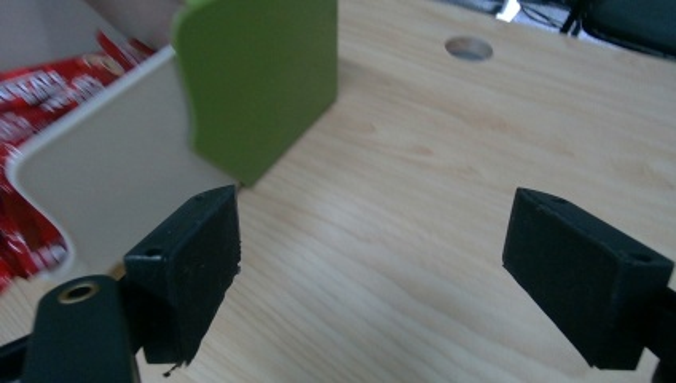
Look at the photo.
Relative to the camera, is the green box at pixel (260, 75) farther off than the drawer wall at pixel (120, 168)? yes
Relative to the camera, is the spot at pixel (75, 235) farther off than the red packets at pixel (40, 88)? no
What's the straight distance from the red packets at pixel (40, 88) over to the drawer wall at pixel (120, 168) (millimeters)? Close to 87 mm.
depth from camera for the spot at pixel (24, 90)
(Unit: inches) Roughly 7.2 in from the viewpoint.
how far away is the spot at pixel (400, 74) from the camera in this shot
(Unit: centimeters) I'd say 33.4 cm.
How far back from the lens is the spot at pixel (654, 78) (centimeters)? 32.8 cm.
